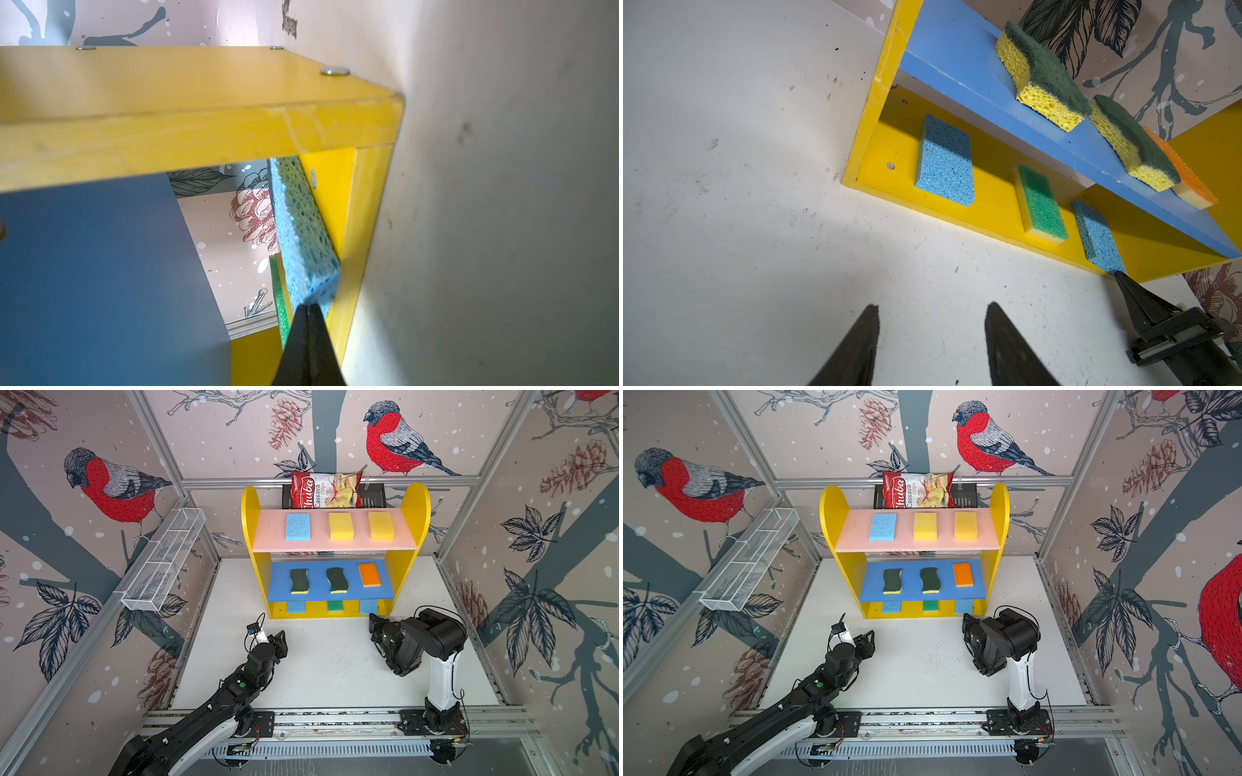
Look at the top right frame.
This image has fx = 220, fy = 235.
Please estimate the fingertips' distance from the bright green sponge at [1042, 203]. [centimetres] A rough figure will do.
29 cm
